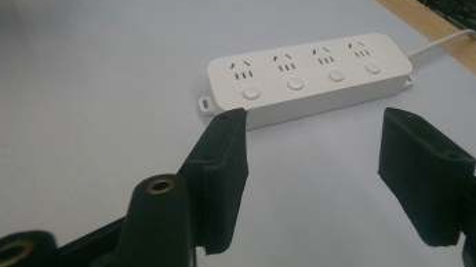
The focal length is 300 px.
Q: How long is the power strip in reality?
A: 8.4 in
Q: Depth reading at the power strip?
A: 10.8 in
